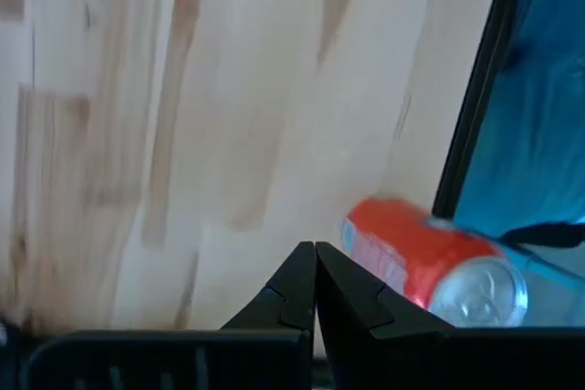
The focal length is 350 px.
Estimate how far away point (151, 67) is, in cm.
23.9
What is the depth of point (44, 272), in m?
0.26
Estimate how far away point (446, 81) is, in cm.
27.9
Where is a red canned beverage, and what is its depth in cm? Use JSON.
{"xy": [437, 263], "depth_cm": 18.2}
